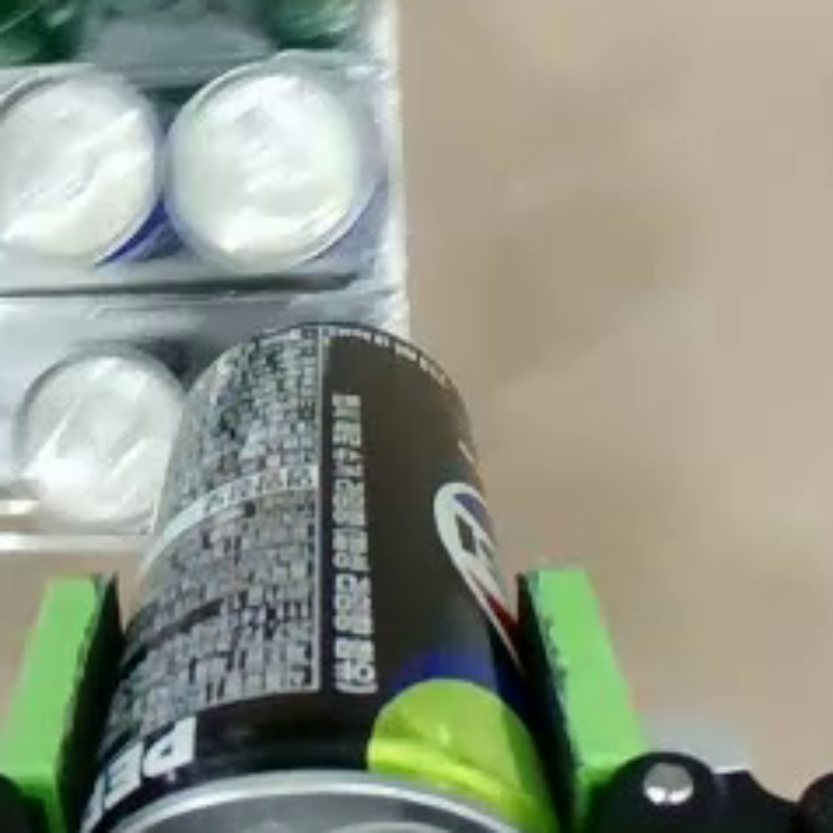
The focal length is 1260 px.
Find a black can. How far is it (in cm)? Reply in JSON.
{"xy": [103, 432], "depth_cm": 34.1}
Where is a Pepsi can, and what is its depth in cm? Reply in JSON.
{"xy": [313, 516], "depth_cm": 14.2}
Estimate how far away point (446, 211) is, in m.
0.458
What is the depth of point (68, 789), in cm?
11.1
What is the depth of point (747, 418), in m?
0.448
